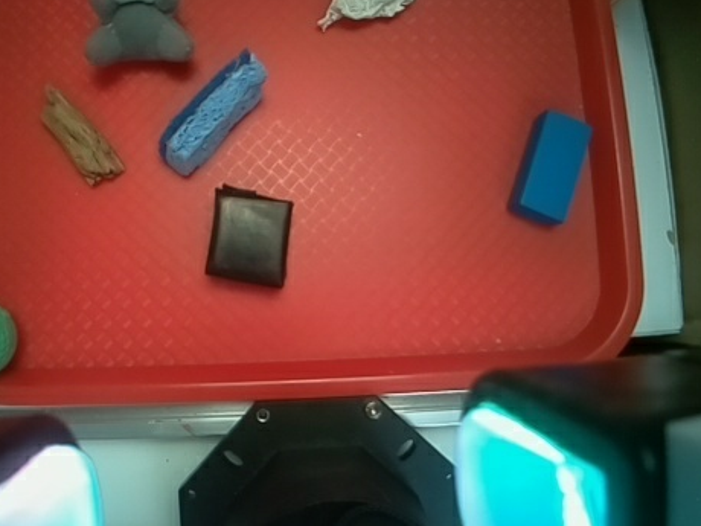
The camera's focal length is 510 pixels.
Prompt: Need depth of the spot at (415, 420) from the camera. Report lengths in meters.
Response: 0.289 m

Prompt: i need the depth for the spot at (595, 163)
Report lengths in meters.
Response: 0.313 m

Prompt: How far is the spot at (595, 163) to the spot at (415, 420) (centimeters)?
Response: 18.5 cm

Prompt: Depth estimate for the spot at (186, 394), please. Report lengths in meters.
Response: 0.258 m

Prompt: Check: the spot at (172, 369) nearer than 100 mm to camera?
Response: no

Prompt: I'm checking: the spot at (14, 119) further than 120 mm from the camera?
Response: yes

